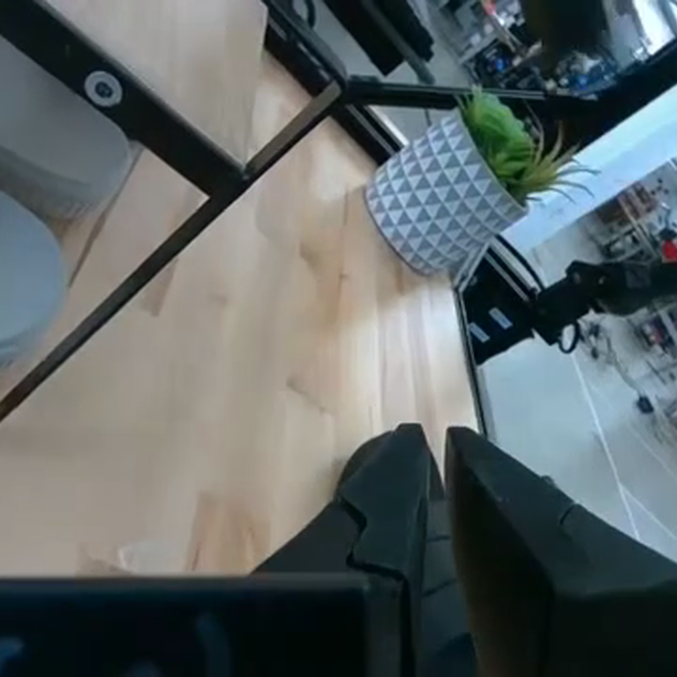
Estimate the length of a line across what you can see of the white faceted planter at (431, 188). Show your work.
Actual size ≈ 12.3 cm
Edge pixels: (401, 151), (481, 250)
Size in pixels = √((481 - 401)² + (250 - 151)²) = 127 px
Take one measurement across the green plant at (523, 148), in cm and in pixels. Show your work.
Actual size ≈ 11.5 cm
Edge pixels: (480, 90), (553, 189)
Size in pixels = √((553 - 480)² + (189 - 90)²) = 123 px
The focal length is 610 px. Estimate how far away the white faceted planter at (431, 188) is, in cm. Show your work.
Depth = focal length × actual size / size in pixels = 610 × 12.3 / 127 = 59.1 cm
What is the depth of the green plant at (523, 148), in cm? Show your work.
Depth = focal length × actual size / size in pixels = 610 × 11.5 / 123 = 57.0 cm
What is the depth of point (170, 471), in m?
0.25
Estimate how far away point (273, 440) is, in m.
0.31
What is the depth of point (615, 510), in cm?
277.5
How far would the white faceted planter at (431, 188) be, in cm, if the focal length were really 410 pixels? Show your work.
Depth = focal length × actual size / size in pixels = 410 × 12.3 / 127 = 39.7 cm
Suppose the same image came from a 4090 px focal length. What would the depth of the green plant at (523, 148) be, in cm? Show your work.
Depth = focal length × actual size / size in pixels = 4090 × 11.5 / 123 = 382.4 cm
